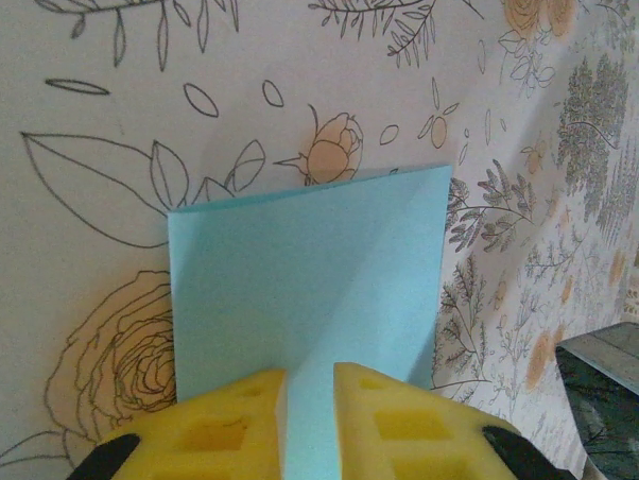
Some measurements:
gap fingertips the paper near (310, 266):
3 centimetres
